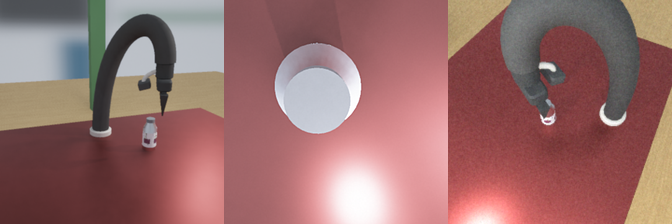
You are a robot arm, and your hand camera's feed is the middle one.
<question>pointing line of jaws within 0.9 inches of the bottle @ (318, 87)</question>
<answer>no</answer>
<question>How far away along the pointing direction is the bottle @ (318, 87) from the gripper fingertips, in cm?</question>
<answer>approx. 2.9 centimetres</answer>
